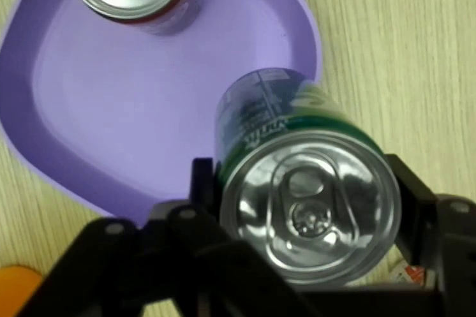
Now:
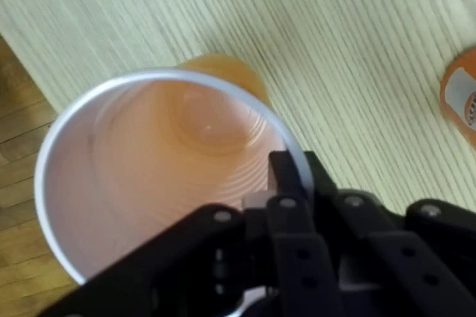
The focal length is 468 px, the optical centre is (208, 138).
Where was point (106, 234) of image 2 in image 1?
out of view
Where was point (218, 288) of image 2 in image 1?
on the gripper
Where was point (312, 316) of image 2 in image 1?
on the gripper
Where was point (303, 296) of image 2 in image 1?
on the gripper
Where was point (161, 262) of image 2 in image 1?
on the gripper
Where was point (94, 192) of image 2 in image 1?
out of view
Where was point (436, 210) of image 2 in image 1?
on the gripper
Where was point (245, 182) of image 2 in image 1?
out of view
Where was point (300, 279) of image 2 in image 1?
on the gripper
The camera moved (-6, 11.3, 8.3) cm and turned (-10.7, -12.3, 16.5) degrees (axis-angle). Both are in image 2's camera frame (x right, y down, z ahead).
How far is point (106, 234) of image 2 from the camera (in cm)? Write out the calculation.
In image 1: out of view, so can't triangulate
Depth by eye: about 17.6 cm
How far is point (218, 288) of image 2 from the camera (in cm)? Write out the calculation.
In image 1: it moves with the camera, so can't triangulate
Depth by eye: about 12.3 cm
